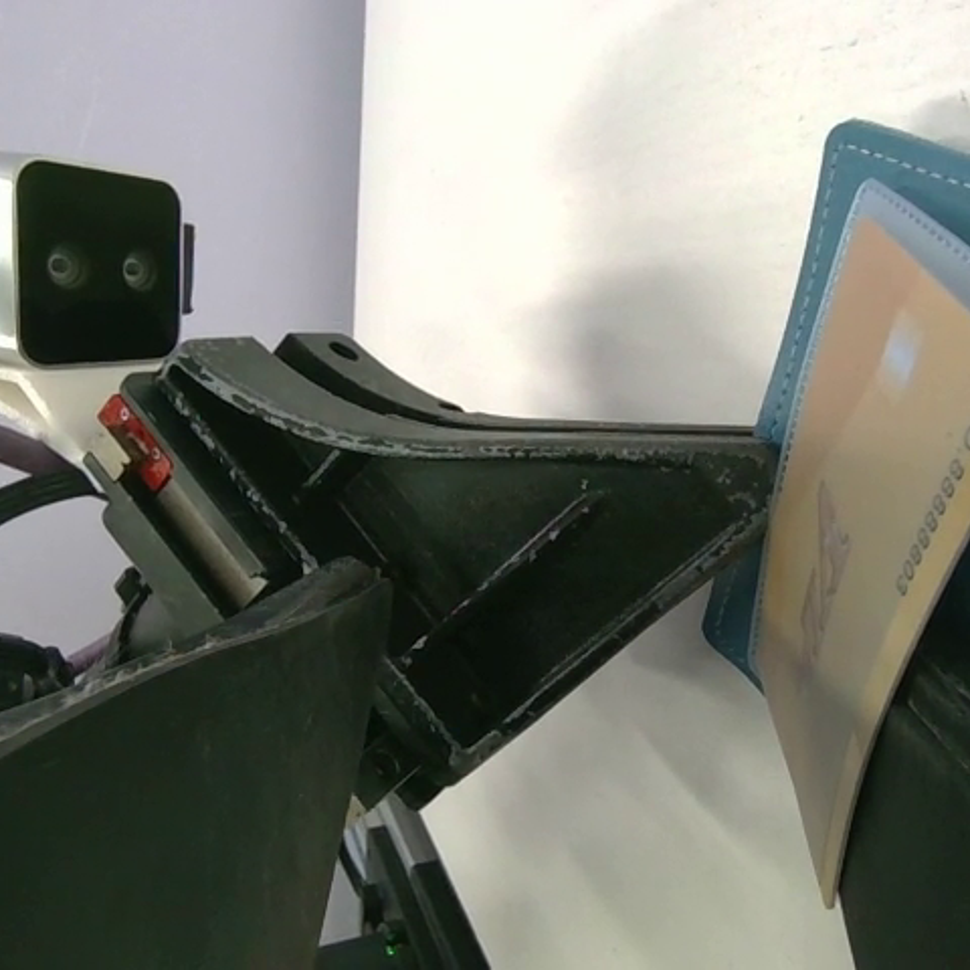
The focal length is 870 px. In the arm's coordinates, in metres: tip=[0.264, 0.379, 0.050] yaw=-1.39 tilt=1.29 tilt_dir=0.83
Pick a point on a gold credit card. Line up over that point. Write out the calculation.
Gold credit card: pixel (918, 399)
Going straight down, the gripper lands at: (781, 577)
Error right in the picture ≈ 0.059 m
Error up in the picture ≈ 0.028 m
Picture right, in the arm's axes = (cos(yaw), sin(yaw)) = (cos(-1.39), sin(-1.39)) = (0.180, -0.984)
Picture up, in the arm's axes = (-sin(yaw), cos(yaw)) = (0.984, 0.180)
Move = error right × picture right + error up × picture up = 0.059 × (0.180, -0.984) + 0.028 × (0.984, 0.180) = (0.038, -0.053) m
Target = tip + move = (0.264, 0.379) + (0.038, -0.053) = (0.302, 0.326) m
Length of the move = √(0.038² + (-0.053)²) = 0.065 m
Lined up already (within 0.02 m)? 0.065 ≥ 0.02, so no
